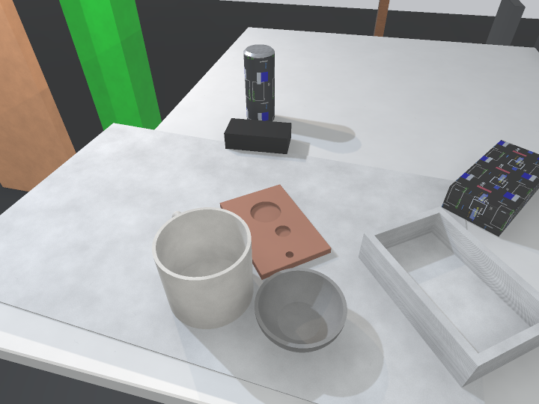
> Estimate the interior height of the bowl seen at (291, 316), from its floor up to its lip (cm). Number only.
3.0
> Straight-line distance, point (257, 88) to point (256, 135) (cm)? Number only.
9.3
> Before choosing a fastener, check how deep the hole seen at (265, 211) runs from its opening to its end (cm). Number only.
0.6
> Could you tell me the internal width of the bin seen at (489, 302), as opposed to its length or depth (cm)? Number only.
9.6
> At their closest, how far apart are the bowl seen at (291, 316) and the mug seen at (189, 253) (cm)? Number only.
1.1
